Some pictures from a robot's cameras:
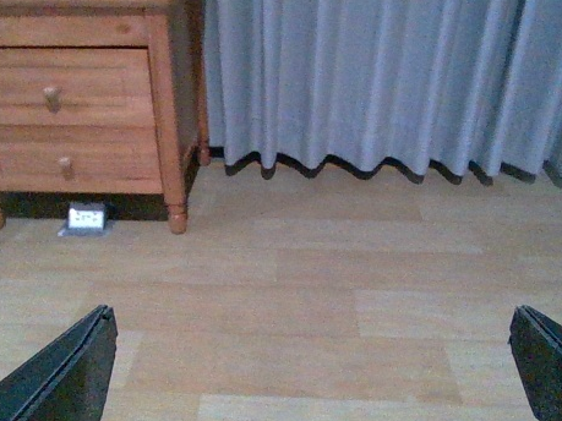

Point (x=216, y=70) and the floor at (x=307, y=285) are 58.1 centimetres apart.
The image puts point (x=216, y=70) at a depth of 118.8 centimetres.
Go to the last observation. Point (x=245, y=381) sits 75.4 centimetres from the camera.
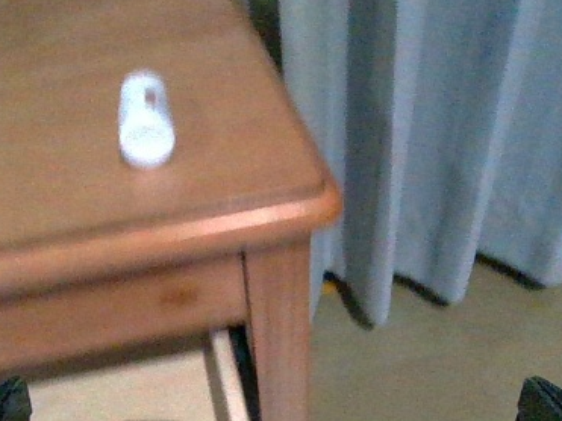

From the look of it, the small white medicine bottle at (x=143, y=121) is 32.7 centimetres from the camera.
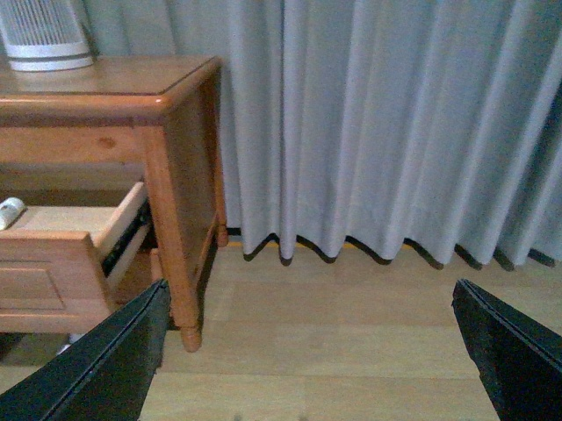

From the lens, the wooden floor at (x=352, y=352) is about 71.3 centimetres away.
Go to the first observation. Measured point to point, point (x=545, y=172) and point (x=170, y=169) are 104.0 centimetres apart.
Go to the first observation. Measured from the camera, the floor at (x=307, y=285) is 95.5 centimetres away.
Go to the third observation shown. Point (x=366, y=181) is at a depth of 87.0 centimetres.
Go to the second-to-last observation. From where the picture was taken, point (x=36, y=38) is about 48.3 centimetres away.
